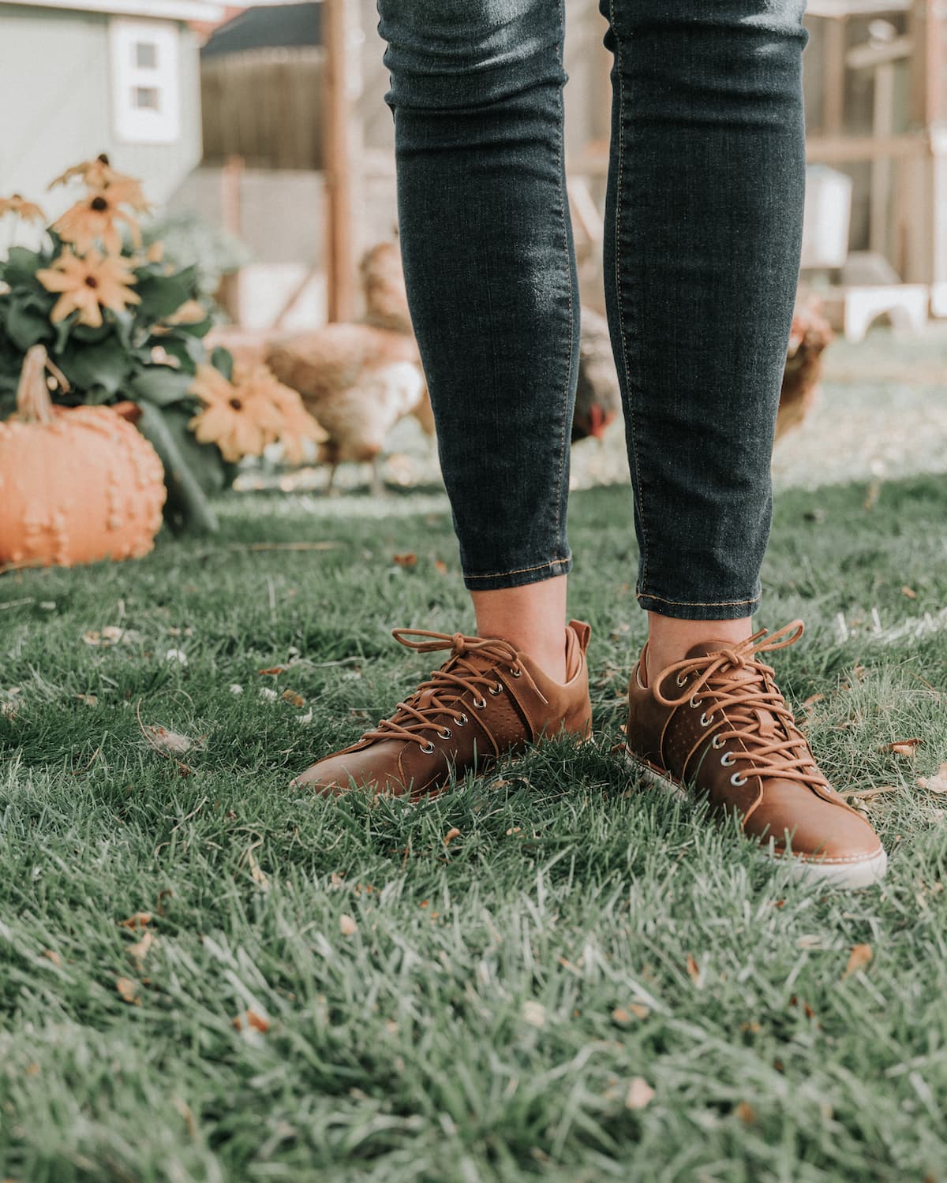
Give your best guess for how wide the brown leather sneaker at x=462, y=717 is. Give it in millimetres. Answer: 107 millimeters.
How long is the blurred chicken at x=359, y=368 in reality in millimetres? Answer: 422 millimeters.
Range to the left brown sneaker at x=748, y=757 in millimetres? Answer: 1149 millimeters.
The white rubber sole at x=793, y=863 from the brown leather sneaker at x=462, y=717, distance in millimetres? Answer: 271 millimeters.
